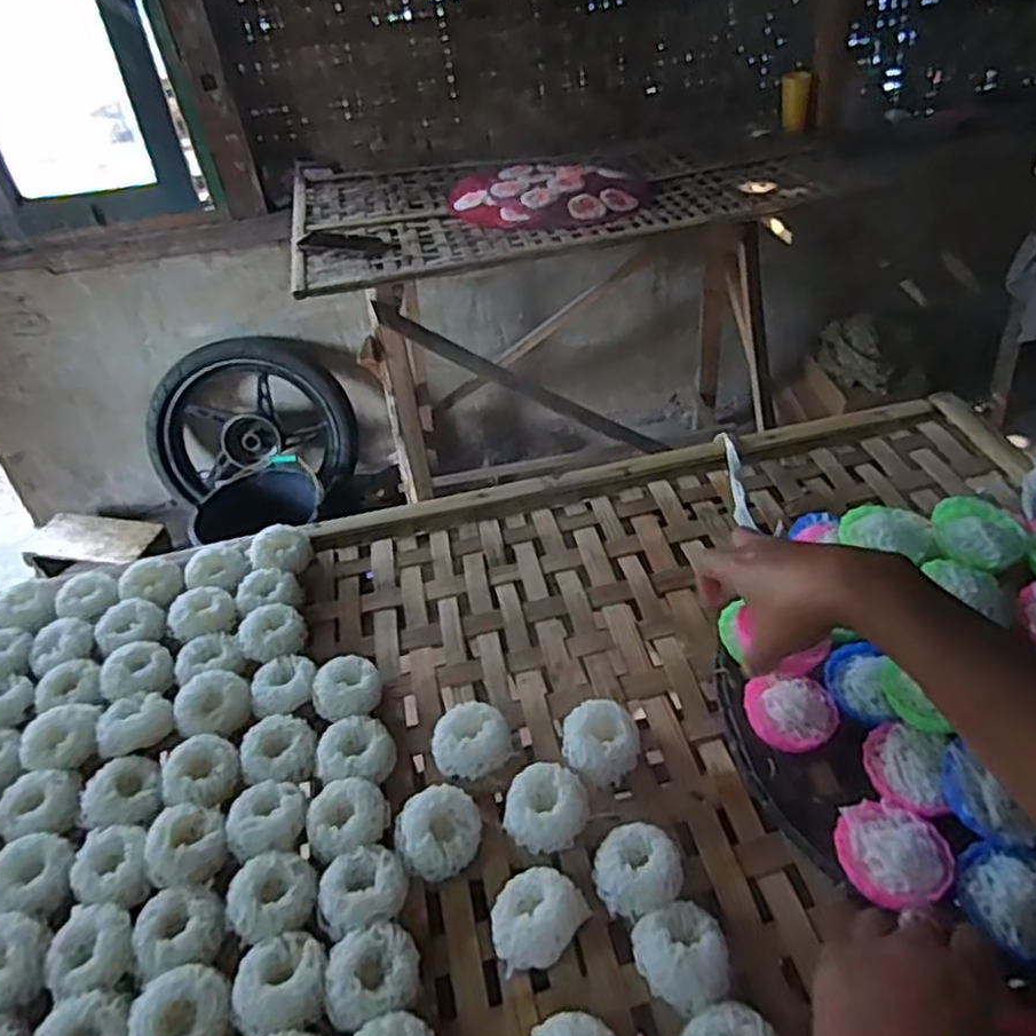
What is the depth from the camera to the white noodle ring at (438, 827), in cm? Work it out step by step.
Opposite edges: (438, 785), (438, 883)
Real span across the line of sight ≈ 6.3 cm
Apparent span = 883 - 785 = 98 px
Focal length ≈ 780 px
Distance from the camera = focal length × real span / apparent span = 780 × 6.3 / 98 = 50.1 cm
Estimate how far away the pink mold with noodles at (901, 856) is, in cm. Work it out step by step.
Opposite edges: (837, 856), (954, 856)
Real span across the line of sight ≈ 6.9 cm
Apparent span = 954 - 837 = 117 px
Distance from the camera = focal length × real span / apparent span = 780 × 6.9 / 117 = 46.0 cm
